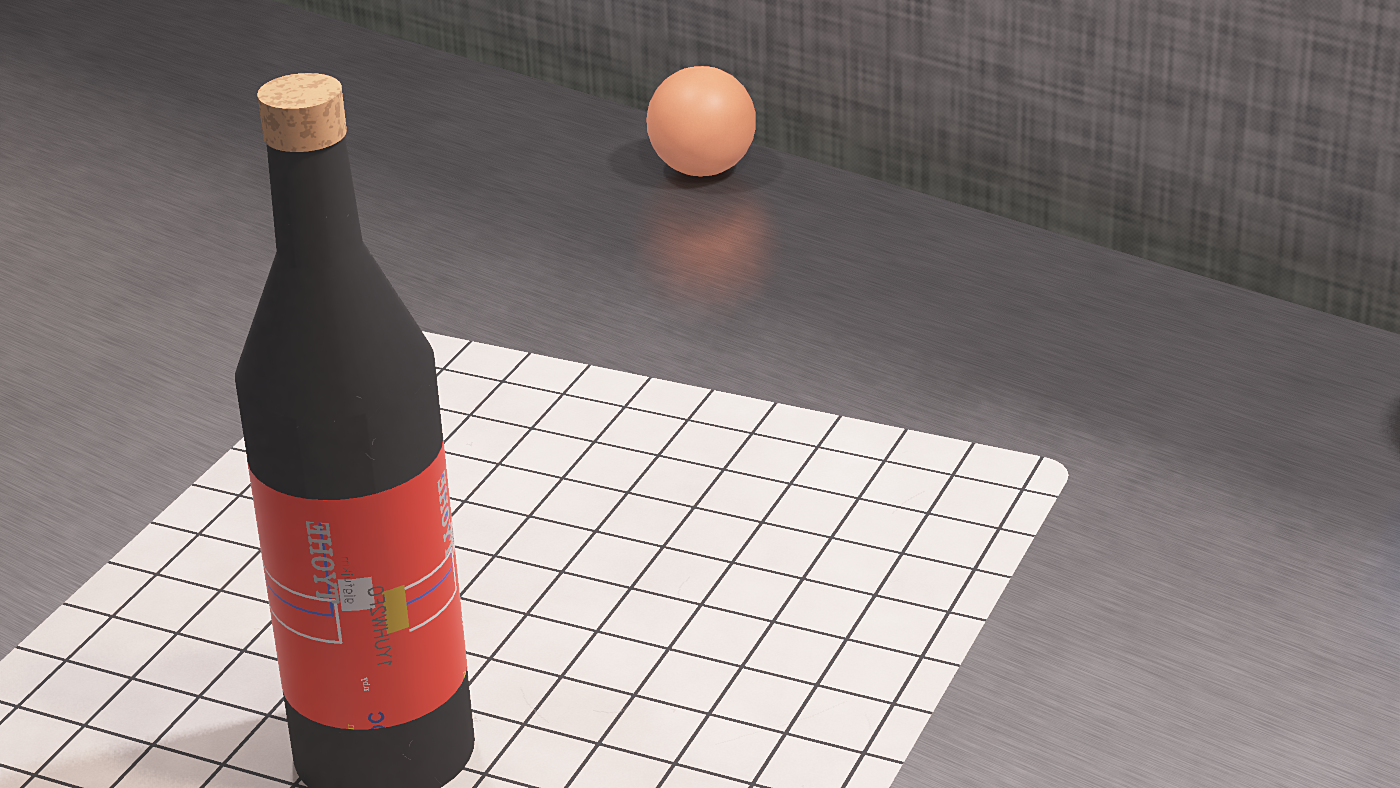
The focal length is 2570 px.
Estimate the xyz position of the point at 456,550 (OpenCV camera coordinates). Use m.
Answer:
(-0.113, 0.073, 1.200)

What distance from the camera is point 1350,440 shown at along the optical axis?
125.2 centimetres

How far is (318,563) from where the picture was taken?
38.76 inches

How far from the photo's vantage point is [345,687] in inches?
39.96

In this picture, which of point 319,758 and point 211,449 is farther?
point 211,449

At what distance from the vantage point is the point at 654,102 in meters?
1.496

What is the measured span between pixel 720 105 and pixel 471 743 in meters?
0.526

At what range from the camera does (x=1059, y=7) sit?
144.1 cm

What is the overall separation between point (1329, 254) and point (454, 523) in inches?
20.24

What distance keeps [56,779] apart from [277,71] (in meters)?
0.707

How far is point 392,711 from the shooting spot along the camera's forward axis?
102.3 cm

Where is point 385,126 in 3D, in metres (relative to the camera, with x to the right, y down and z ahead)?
(-0.195, -0.166, 1.595)

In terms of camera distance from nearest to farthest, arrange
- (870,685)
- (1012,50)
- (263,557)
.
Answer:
1. (263,557)
2. (870,685)
3. (1012,50)

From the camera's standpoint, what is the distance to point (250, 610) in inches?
45.87

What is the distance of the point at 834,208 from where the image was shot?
1479mm

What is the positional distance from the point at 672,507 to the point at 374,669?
0.248 m
